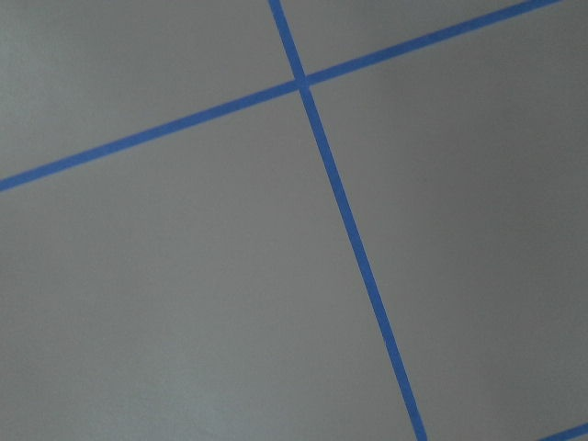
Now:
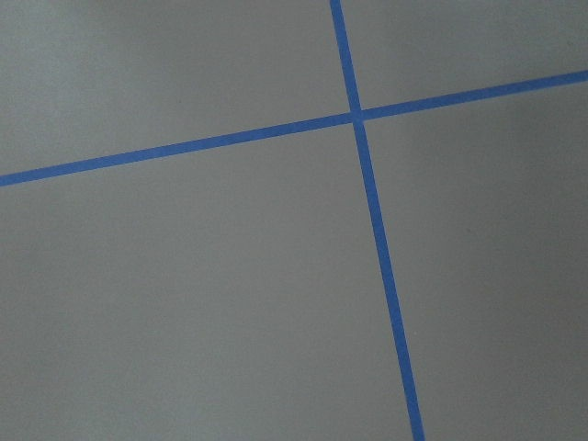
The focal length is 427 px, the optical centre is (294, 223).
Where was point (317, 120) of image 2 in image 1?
[263, 93]
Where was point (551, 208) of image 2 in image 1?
[503, 148]
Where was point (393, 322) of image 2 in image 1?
[364, 280]
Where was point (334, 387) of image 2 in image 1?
[317, 348]
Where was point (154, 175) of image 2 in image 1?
[108, 172]
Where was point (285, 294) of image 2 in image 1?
[257, 270]
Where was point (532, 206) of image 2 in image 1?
[484, 148]
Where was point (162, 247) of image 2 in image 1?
[129, 243]
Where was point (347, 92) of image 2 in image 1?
[289, 58]
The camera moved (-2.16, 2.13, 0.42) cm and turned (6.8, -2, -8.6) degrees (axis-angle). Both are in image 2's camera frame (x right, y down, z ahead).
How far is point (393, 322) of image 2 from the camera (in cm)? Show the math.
Same point in image 1: (364, 280)
Lens distortion: small
With the camera's turn undone = (364, 280) rotated by (-6.8, 2, 8.6) degrees = (368, 344)
Disparity in x = 368 - 393 = -25 px
Pixels from centre = 368 - 294 = 74 px
Depth = (focal length · move right - pixels from centre · move ahead) / disparity = (427 · (-2.16) - 74 · 0.42) / (-25) = (-922.32 - 31.08) / (-25) = -953.4 / (-25) = 38.1 cm
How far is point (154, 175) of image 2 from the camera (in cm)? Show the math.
Same point in image 1: (108, 172)
Lens distortion: small
With the camera's turn undone = (108, 172) rotated by (-6.8, 2, 8.6) degrees = (133, 198)
Disparity in y = 198 - 175 = 23 px
Pixels from centre = 198 - 223 = -25 px
Depth = (focal length · move down - pixels from centre · move ahead) / disparity = (427 · 2.13 - (-25) · 0.42) / 23 = (909.51 - (-10.5)) / 23 = 920.01 / 23 = 40.0 cm
